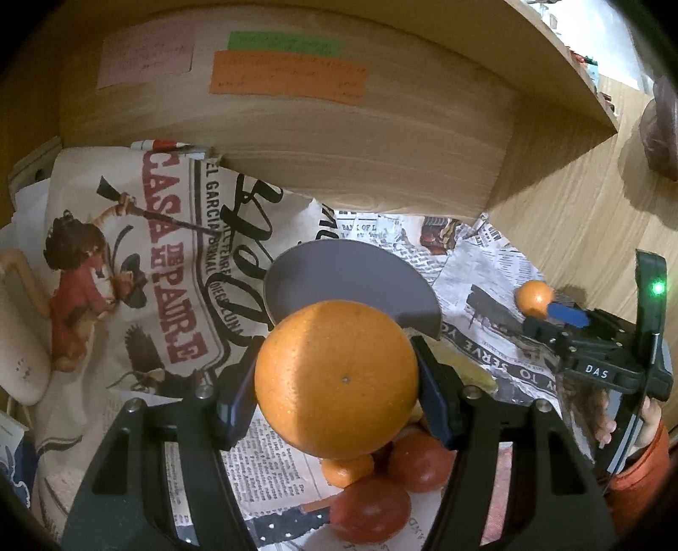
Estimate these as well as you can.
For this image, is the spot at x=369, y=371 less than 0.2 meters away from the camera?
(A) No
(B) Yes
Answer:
B
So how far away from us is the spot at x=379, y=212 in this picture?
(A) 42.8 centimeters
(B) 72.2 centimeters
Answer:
A
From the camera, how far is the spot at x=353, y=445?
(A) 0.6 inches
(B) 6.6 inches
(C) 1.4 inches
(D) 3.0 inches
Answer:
D
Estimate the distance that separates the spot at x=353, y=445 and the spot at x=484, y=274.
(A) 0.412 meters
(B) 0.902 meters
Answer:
A
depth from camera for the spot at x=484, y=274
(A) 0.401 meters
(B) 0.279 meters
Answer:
A
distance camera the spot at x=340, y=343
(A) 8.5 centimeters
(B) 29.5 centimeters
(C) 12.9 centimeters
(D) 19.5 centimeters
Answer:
A
